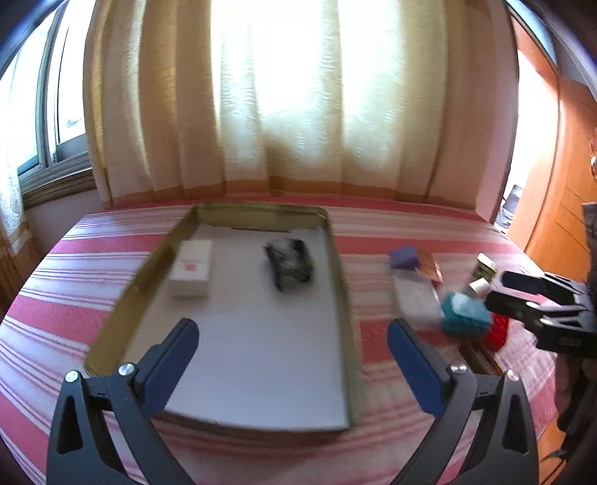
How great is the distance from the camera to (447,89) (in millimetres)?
336

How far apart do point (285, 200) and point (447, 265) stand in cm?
33.6

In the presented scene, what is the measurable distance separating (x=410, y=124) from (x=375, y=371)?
20.55 inches

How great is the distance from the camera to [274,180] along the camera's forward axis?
0.477 meters

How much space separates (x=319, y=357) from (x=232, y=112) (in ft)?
1.317

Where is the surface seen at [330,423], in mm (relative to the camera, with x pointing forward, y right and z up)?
(128, 27, -119)

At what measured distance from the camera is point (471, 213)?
54.8 centimetres

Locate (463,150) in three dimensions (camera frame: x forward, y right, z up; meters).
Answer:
(0.441, 0.468, 0.287)

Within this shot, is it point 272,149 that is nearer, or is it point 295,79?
point 295,79

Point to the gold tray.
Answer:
[336,261]

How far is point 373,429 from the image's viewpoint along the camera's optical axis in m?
0.127

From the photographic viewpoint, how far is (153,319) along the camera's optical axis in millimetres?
188

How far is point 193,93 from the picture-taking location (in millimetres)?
306

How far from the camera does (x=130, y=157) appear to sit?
0.352 metres

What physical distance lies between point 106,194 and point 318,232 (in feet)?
1.616

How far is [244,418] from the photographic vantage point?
12.8 cm

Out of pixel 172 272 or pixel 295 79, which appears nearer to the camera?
pixel 172 272

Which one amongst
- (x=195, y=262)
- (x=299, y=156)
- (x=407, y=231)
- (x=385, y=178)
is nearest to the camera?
(x=195, y=262)
